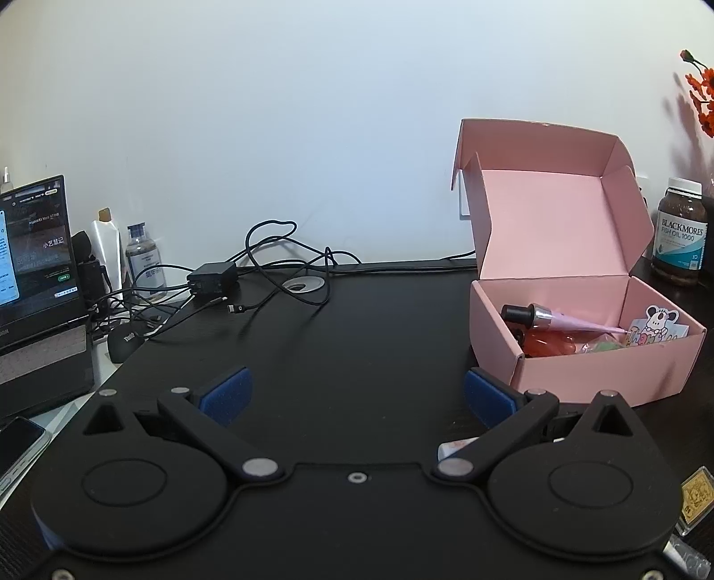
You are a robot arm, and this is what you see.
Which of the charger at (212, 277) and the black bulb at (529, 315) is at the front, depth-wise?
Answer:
the black bulb
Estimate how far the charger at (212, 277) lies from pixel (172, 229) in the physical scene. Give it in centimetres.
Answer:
About 20.7 centimetres, straight-line.
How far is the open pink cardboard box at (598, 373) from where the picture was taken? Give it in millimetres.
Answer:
It's 157 millimetres away.
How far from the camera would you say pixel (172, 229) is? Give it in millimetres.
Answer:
546 millimetres from the camera.
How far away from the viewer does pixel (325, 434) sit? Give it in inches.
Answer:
I'd say 7.9 inches.
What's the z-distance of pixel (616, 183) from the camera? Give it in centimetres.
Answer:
24.6 centimetres, roughly.
